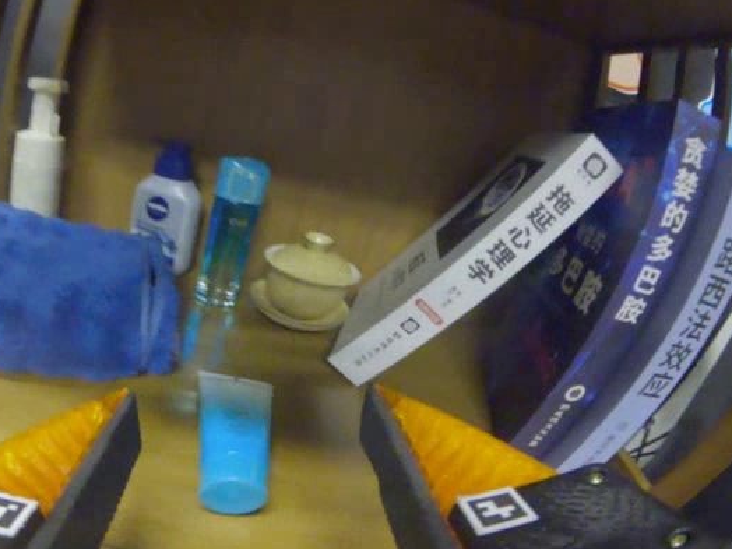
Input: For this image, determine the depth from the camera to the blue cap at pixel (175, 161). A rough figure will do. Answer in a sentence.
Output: The blue cap at pixel (175, 161) has a depth from the camera of 36 cm.
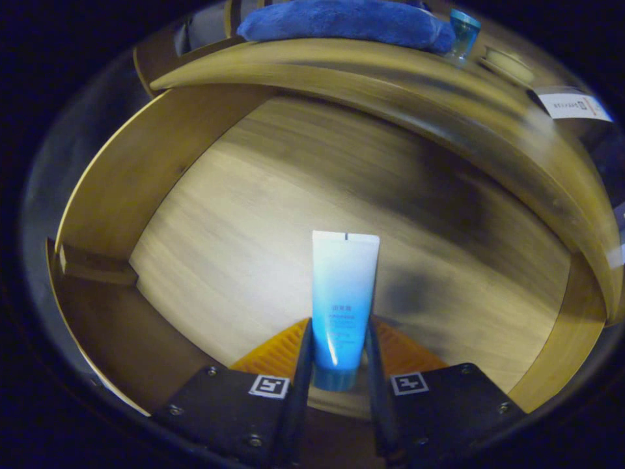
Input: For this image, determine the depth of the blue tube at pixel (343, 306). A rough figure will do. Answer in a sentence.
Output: The blue tube at pixel (343, 306) has a depth from the camera of 11 cm.
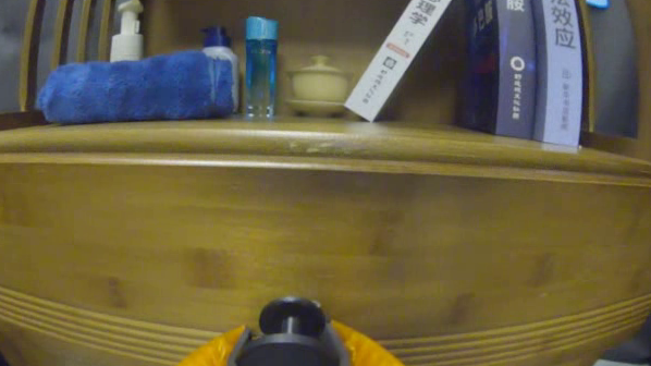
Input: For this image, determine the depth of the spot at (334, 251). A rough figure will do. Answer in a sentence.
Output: The spot at (334, 251) has a depth from the camera of 14 cm.
